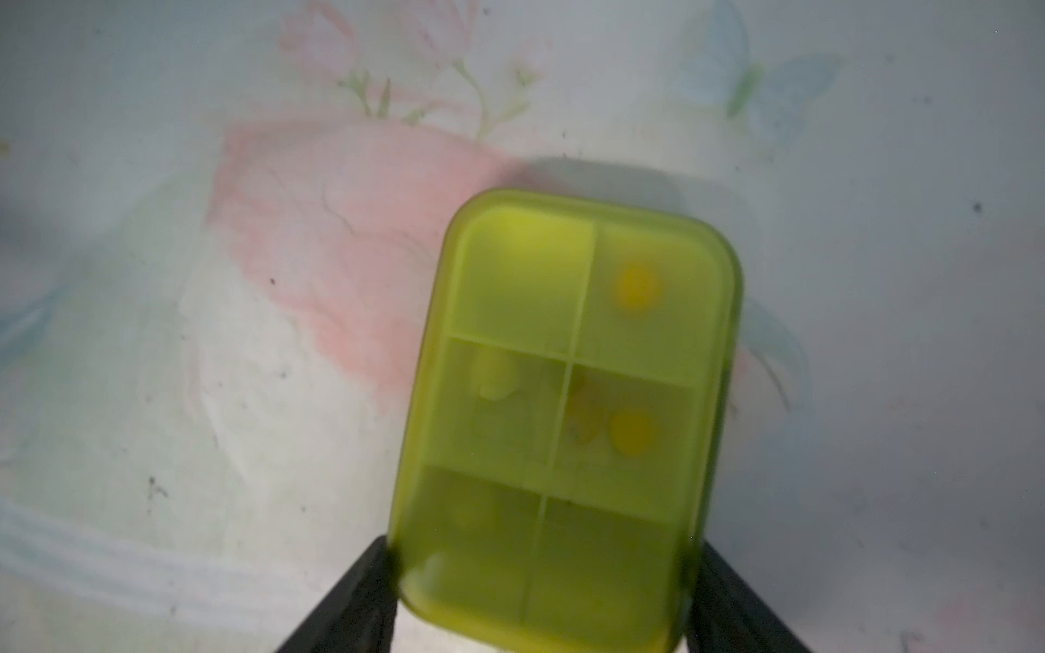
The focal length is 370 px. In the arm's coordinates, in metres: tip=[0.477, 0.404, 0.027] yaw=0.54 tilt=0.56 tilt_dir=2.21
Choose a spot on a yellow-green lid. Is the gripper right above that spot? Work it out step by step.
Yellow-green lid: at (571, 300)
Spot straight below the gripper: (530, 532)
Offset right in the image ≈ 0.011 m
Offset up in the image ≈ 0.057 m
Image right, in the arm's axes = (cos(yaw), sin(yaw)) = (cos(0.54), sin(0.54)) = (0.858, 0.514)
Image up, in the arm's axes = (-sin(yaw), cos(yaw)) = (-0.514, 0.858)
Move = offset right · image right + offset up · image up = 0.011 · (0.858, 0.514) + 0.057 · (-0.514, 0.858) = (-0.020, 0.055) m
New position = tip + move = (0.477, 0.404) + (-0.020, 0.055) = (0.457, 0.459) m
Length of the move = √((-0.020)² + 0.055²) = 0.059 m
Lined up (within 0.02 m)? 0.059 ≥ 0.02, so no
